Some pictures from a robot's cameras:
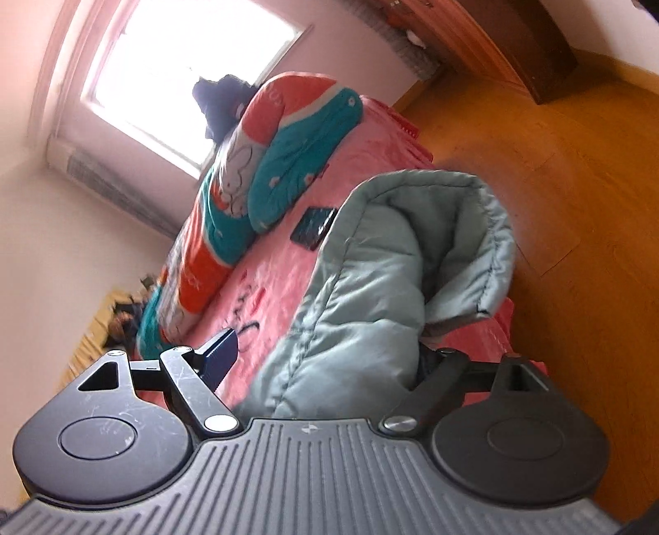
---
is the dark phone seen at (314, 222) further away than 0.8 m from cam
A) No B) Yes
A
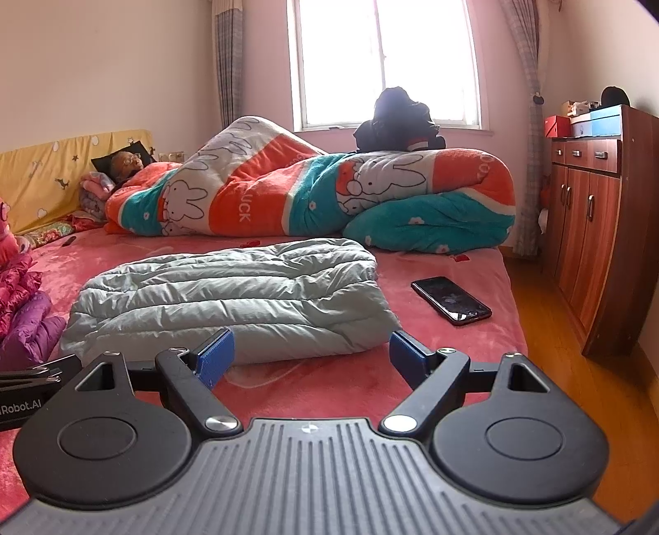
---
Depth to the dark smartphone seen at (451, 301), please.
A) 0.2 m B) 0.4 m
B
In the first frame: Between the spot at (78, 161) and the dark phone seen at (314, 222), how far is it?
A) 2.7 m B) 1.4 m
A
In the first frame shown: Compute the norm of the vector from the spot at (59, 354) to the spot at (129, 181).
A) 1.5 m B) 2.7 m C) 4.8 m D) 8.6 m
A
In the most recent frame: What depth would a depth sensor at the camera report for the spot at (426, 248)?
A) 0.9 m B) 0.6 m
B
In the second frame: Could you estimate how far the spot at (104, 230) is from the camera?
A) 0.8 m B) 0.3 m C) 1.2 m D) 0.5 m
C
